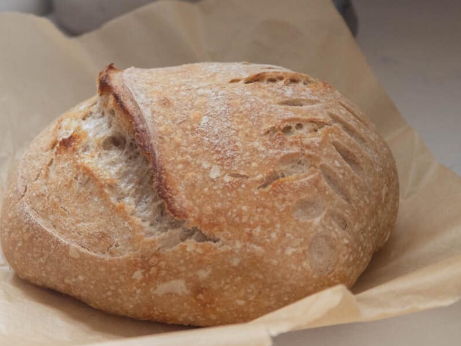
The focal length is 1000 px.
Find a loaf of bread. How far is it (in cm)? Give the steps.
Pixel: (200, 193)
Edge pixels: (3, 214), (396, 175)
Size in the image = sqrt((396 - 3)**2 + (214 - 175)**2) = 395 px
Real size ~ 22.0 cm
Distance from the camera = focal length * real size / size in the image = 1000 * 22.0 / 395 = 55.7 cm
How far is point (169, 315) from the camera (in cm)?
55.6
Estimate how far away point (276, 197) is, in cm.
53.8
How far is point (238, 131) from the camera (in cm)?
55.5
